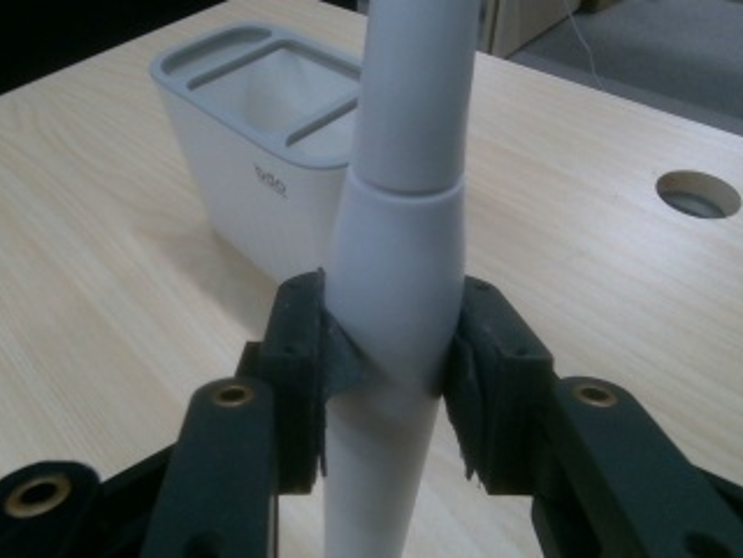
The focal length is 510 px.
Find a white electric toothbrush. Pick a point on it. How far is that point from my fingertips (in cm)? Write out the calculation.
Where the fingertips would meet: at (375, 317), depth ≈ 11.2 cm
White electric toothbrush: at (395, 254), depth ≈ 8.0 cm
Ahead = object depth - fingertip depth = 8.0 - 11.2 = -3.2 cm
Right of the fingertips ≈ 0.1 cm
Down from the fingertips ≈ -1.2 cm
Straight-line distance = sqrt(ahead^2 + right^2 + down^2) = sqrt((-3.2)^2 + 0.1^2 + (-1.2)^2) = 3.4 cm
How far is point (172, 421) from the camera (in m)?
0.25
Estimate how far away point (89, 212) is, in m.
0.36
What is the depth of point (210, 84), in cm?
25.9
